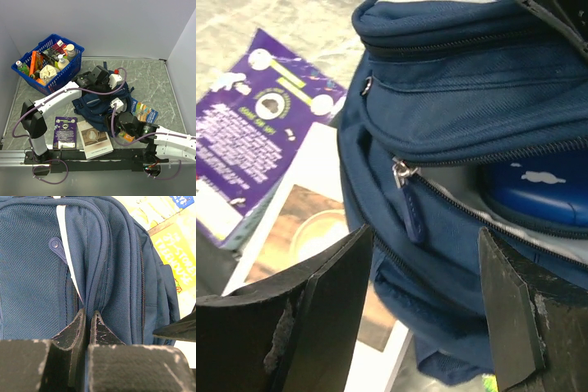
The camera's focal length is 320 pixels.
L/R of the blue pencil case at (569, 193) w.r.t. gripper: right
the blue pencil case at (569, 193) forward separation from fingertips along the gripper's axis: 0.02 meters
